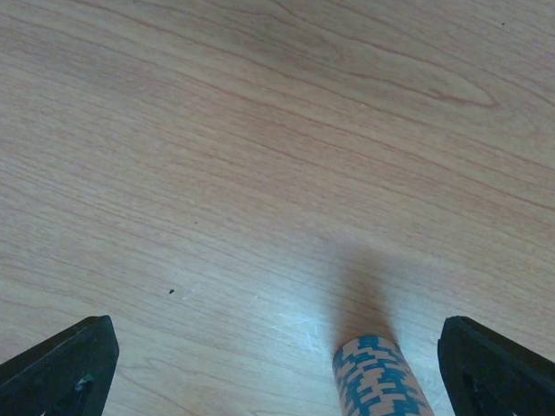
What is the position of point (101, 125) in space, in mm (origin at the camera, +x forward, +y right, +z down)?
(172, -86, -40)

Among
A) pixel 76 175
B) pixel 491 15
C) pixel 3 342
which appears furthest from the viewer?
pixel 3 342

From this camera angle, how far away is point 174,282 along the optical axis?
18.8cm

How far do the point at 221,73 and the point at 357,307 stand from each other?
0.448 ft

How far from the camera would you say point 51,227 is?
18.4 cm

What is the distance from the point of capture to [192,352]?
0.647ft

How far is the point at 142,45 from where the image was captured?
163 millimetres

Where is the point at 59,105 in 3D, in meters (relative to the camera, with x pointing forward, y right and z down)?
(0.170, -0.106, -0.050)

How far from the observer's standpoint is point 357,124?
0.167 metres

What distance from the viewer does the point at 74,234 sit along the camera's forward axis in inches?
7.26

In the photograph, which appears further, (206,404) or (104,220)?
(206,404)

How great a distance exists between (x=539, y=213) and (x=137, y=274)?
0.207 meters

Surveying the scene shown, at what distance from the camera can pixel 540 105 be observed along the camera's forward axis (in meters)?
0.162

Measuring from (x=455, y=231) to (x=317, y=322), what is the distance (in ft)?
0.279

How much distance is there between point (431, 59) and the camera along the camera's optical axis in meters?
0.160

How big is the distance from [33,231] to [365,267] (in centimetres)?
17.6

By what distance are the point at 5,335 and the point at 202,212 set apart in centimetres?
13.9

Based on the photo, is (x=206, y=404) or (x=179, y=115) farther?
(x=206, y=404)

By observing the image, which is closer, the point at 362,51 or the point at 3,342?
the point at 362,51

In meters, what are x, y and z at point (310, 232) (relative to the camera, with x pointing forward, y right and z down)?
(0.179, 0.017, 0.013)

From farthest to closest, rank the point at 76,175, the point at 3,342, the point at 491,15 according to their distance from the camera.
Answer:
the point at 3,342, the point at 76,175, the point at 491,15

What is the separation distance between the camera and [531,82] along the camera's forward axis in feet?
0.524

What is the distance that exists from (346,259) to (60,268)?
0.504 ft
